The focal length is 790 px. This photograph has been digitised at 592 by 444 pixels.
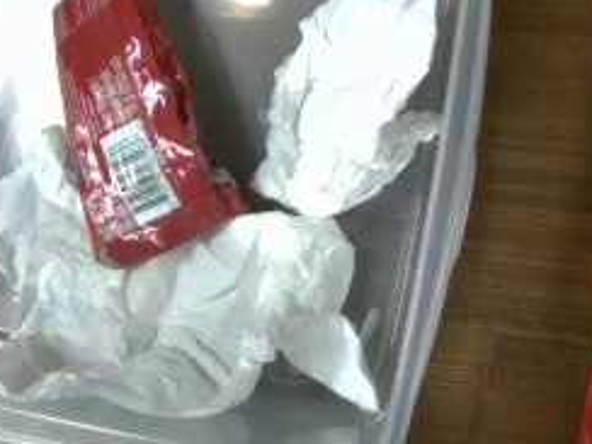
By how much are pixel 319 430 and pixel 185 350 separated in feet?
0.167

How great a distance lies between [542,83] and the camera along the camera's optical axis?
28.5cm

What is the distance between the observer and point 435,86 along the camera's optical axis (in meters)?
0.253

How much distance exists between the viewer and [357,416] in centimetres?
25.8

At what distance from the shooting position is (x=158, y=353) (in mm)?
263

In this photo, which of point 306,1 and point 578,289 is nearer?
point 578,289

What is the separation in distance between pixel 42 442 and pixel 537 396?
0.537ft

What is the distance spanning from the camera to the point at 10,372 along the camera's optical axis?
0.232 meters

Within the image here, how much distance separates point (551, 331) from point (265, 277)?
0.103 metres

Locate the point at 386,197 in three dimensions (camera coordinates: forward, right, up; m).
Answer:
(0.287, 0.034, 0.009)

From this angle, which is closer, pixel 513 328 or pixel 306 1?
pixel 513 328

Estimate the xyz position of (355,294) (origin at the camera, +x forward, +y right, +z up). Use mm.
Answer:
(284, 22, -26)

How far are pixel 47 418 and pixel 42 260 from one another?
0.077m

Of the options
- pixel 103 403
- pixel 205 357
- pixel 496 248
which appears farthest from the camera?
pixel 496 248

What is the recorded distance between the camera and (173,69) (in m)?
0.273

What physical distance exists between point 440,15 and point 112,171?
120mm

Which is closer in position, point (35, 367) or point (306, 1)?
point (35, 367)

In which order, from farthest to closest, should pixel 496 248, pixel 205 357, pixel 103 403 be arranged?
pixel 496 248 → pixel 205 357 → pixel 103 403

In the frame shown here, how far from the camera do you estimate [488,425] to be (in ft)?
0.901

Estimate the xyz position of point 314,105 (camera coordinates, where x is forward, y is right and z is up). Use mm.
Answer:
(261, 6, 38)

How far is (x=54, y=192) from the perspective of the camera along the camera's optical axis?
28.7cm

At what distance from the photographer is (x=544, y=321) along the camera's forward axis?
0.901ft

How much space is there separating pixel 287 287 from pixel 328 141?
0.050 metres
